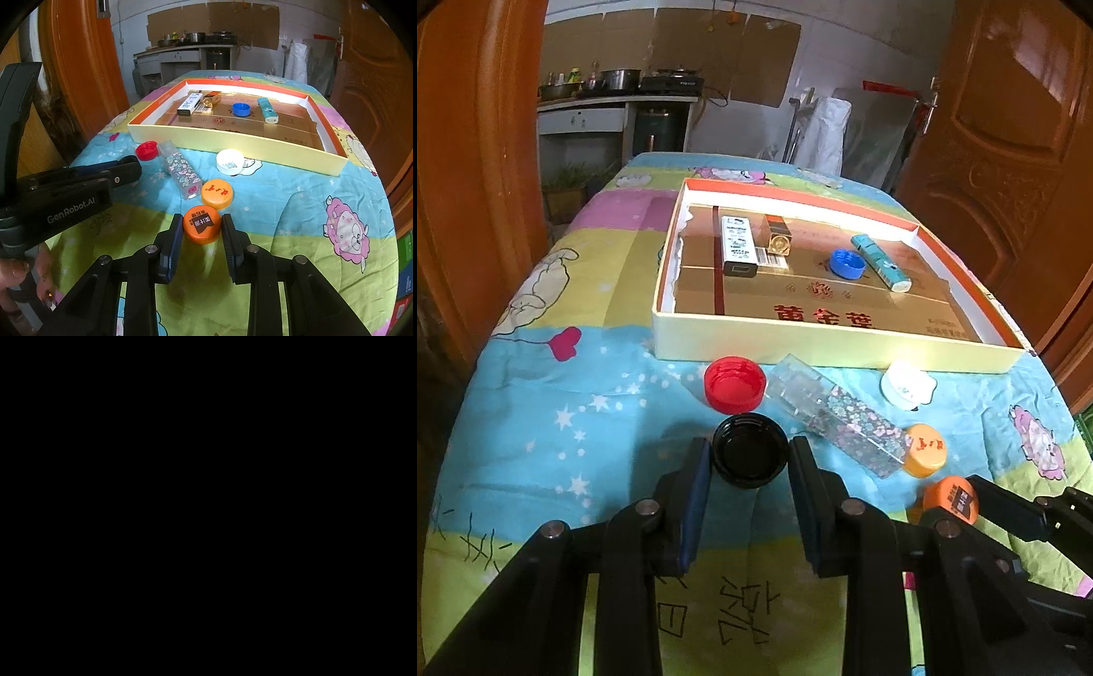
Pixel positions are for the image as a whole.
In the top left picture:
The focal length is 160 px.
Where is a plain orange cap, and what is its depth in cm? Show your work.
Pixel: (217, 194)
Opposite edges: (201, 194), (233, 194)
Size in pixels = 233 - 201 = 32 px
Real size ≈ 2.9 cm
Depth = focal length · real size / size in pixels = 160 · 2.9 / 32 = 14.5 cm
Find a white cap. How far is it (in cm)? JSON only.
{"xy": [230, 161], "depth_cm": 17.1}
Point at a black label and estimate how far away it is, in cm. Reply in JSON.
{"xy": [202, 226], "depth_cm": 11.2}
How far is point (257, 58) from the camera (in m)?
1.489
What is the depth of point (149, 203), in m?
0.152
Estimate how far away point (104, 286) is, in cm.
4.6
